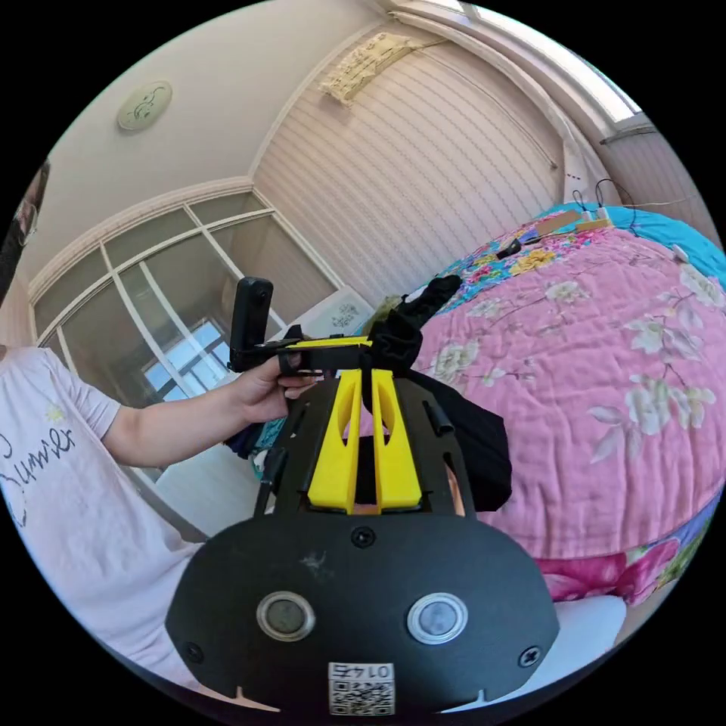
The depth of pixel (516, 522) is sixteen centimetres.
The depth of pixel (510, 531) is sixteen centimetres.
Depth comparison of pixel (432, 473) and pixel (200, 457): the farther is pixel (200, 457).
The distance from the camera to pixel (186, 261) comes out to one hundred twenty-nine centimetres.
Pixel (332, 298) appears at a camera distance of two hundred centimetres.
